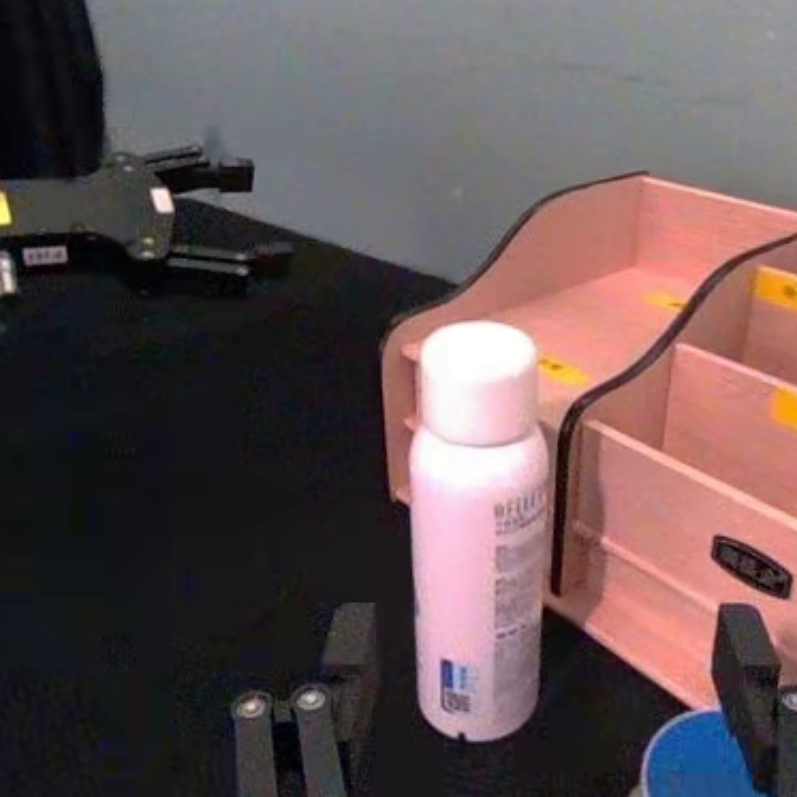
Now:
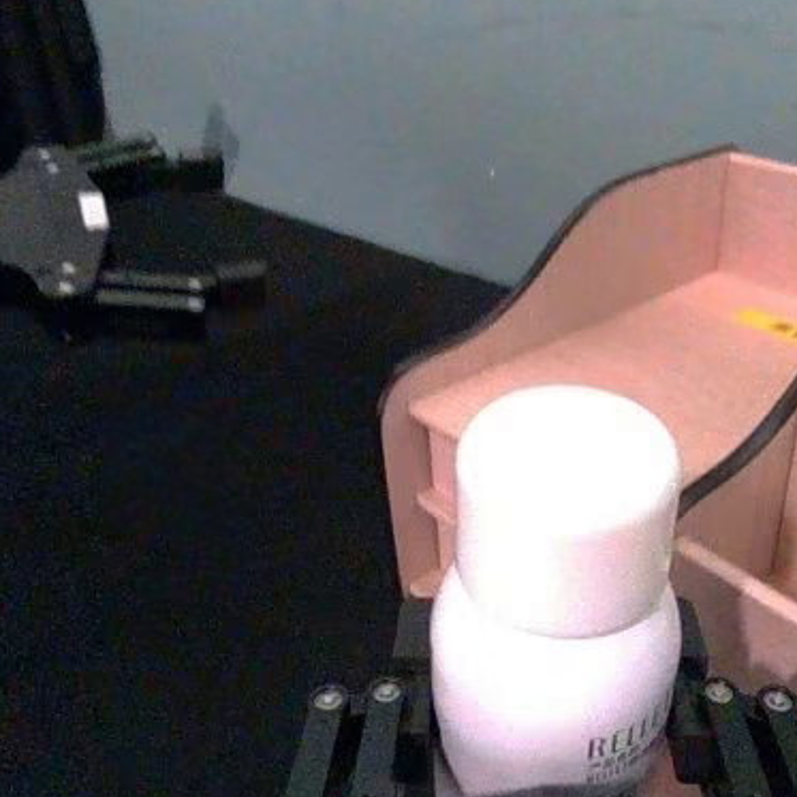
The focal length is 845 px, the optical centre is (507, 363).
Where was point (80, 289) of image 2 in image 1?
[158, 255]
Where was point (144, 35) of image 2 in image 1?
[148, 63]
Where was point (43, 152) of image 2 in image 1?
[120, 156]
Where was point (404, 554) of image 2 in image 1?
[393, 464]
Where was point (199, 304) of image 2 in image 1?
[245, 270]
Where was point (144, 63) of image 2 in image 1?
[146, 87]
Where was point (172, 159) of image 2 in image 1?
[214, 165]
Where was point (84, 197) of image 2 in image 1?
[154, 190]
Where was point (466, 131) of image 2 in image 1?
[437, 156]
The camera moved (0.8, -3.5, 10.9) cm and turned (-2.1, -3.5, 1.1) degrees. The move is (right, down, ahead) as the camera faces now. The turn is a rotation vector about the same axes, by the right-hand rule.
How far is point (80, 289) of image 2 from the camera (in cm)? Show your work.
Match in image 1: (158, 255)
Lens distortion: small
Without the rotation = (158, 255) rotated by (2.1, 3.5, -1.1) degrees = (213, 232)
Disparity in x = 213 - 80 = 133 px
Pixels from centre = 213 - 507 = -294 px
Depth = (focal length * move right - pixels from centre * move ahead) / disparity = (845 * 0.8 - (-294) * 10.9) / 133 = (676 - (-3204.6)) / 133 = 3880.6 / 133 = 29.2 cm
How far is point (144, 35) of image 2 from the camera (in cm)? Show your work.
Match in image 1: (148, 63)
Lens distortion: small
Without the rotation = (148, 63) rotated by (2.1, 3.5, -1.1) degrees = (197, 42)
Disparity in x = 197 - 144 = 53 px
Pixels from centre = 197 - 507 = -310 px
Depth = (focal length * move right - pixels from centre * move ahead) / disparity = (845 * 0.8 - (-310) * 10.9) / 53 = (676 - (-3379)) / 53 = 4055 / 53 = 76.5 cm
